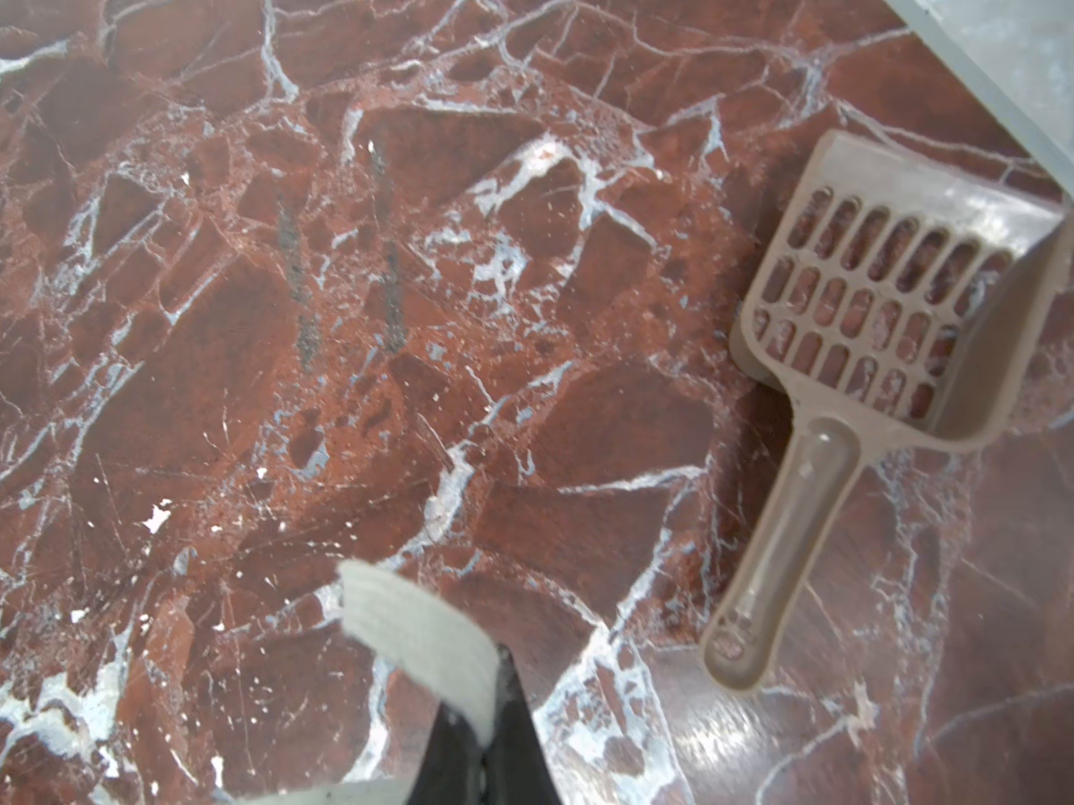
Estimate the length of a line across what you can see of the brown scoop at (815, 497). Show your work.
Physical size ≈ 19.5 cm
Edge pixels: (732, 690), (956, 172)
Size in the image = √((956 − 732)² + (690 − 172)²) = 564 px
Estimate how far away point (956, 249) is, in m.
0.180
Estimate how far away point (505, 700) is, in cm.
7.5
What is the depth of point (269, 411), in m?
0.210
